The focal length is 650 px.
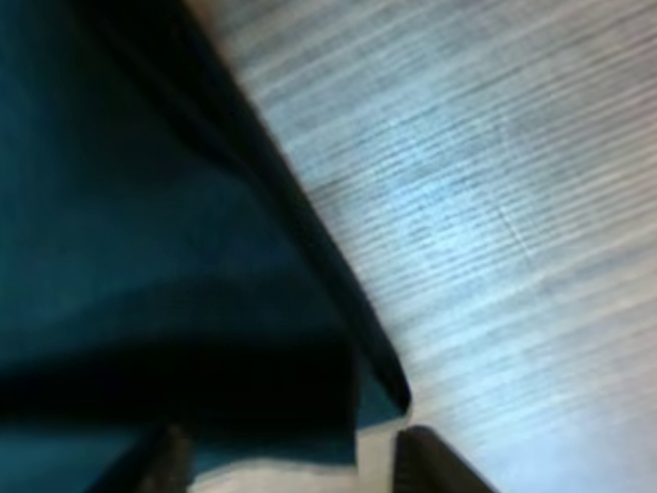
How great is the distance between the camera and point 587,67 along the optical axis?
13.3 centimetres

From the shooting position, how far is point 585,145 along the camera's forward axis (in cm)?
14.5

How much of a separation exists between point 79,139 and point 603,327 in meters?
0.145

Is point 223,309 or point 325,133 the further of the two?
point 223,309

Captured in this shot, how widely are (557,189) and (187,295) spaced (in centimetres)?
9.0

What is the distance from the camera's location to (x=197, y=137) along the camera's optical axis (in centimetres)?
13.0

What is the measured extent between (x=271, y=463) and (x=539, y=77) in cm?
14.5

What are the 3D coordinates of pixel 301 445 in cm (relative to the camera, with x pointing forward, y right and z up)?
(20.2, -0.9, -6.1)

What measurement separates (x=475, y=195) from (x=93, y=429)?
124mm

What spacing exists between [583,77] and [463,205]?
3.7 cm

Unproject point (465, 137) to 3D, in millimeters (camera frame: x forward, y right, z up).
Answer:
(141, 29, 24)

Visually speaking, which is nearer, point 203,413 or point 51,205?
point 51,205

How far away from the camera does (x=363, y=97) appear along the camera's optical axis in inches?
5.20

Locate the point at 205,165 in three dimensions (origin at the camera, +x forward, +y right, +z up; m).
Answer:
(0.135, -0.026, 0.017)

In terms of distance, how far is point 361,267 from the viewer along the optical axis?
0.162 m

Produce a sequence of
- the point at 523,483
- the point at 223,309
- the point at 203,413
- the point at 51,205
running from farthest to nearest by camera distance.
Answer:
the point at 523,483, the point at 203,413, the point at 223,309, the point at 51,205

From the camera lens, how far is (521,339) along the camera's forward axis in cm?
18.4

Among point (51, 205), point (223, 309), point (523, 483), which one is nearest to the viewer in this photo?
point (51, 205)

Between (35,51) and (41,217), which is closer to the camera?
(35,51)

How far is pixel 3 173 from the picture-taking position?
0.130 meters

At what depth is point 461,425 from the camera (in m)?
0.208

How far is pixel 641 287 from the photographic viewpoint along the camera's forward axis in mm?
175

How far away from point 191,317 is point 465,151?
0.077 m
